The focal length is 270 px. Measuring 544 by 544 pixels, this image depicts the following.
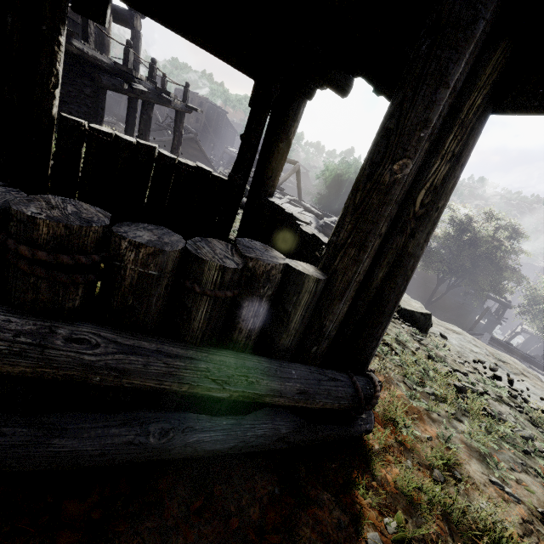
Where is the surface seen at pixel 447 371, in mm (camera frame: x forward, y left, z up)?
(3668, -2367, -1335)

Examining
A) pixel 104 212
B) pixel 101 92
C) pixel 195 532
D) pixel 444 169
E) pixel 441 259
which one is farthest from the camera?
pixel 441 259

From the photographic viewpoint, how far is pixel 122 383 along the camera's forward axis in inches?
43.3

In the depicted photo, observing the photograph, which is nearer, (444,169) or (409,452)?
(444,169)

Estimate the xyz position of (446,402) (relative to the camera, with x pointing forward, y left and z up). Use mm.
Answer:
(2969, -1906, -1424)

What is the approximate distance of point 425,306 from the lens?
3136cm

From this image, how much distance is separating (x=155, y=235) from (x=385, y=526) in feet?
6.79

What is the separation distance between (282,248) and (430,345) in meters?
3.14

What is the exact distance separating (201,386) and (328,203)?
118ft

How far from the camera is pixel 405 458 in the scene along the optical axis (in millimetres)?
2119

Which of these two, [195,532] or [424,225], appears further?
[424,225]

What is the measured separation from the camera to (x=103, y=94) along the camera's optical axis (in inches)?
411

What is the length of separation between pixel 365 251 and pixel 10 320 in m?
1.60

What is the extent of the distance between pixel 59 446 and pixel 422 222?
7.05 ft

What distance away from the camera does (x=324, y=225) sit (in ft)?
63.1

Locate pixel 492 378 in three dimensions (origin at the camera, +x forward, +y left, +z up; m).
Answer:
(4.70, -3.81, -1.84)

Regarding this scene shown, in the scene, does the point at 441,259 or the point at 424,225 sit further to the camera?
the point at 441,259

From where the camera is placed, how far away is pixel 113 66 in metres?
7.75

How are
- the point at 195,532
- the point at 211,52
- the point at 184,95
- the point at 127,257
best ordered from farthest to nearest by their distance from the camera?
the point at 184,95 > the point at 211,52 > the point at 195,532 > the point at 127,257

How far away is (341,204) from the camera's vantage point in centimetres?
3559

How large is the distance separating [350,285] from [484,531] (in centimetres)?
180

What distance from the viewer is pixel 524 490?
2.31m

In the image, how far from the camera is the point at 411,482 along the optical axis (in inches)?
74.5
